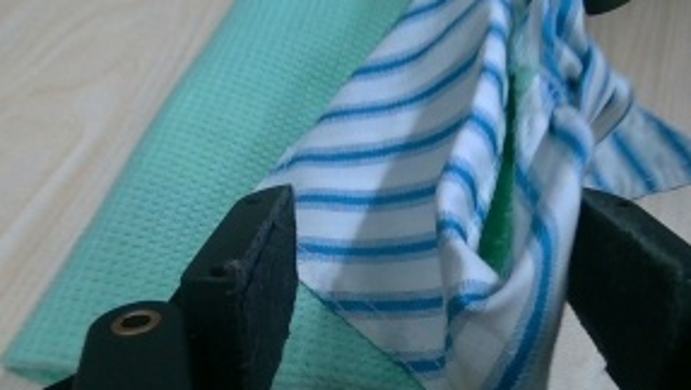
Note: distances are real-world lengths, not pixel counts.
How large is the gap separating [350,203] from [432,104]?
28 mm

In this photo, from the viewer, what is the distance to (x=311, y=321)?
0.410 feet

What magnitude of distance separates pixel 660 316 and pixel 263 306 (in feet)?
0.180

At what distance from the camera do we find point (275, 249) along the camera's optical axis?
85 mm

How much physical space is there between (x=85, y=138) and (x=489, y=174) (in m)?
0.133

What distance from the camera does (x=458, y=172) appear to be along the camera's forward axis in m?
0.087

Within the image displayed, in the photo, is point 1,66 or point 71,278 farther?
point 1,66

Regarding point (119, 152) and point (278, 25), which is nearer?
point (119, 152)

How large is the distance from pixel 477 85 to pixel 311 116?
0.083 meters

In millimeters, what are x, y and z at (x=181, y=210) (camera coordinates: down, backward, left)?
(4, -152, 46)

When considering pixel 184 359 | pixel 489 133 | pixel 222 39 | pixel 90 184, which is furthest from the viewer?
pixel 222 39

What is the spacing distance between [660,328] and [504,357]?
0.022 m

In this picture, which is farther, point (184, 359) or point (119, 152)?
point (119, 152)

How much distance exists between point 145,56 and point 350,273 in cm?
11.9

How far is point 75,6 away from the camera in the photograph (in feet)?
0.641

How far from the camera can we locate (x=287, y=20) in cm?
18.9

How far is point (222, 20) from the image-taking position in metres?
0.192

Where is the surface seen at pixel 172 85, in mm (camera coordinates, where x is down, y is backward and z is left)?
(-37, -180, 58)

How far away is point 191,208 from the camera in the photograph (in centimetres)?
15.2

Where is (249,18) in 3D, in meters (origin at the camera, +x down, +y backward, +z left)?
(-0.063, -0.188, 0.034)

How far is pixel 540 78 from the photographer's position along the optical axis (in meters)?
0.094

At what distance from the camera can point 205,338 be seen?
70 millimetres

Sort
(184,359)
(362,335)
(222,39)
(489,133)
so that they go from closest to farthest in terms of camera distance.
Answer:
(184,359) < (489,133) < (362,335) < (222,39)
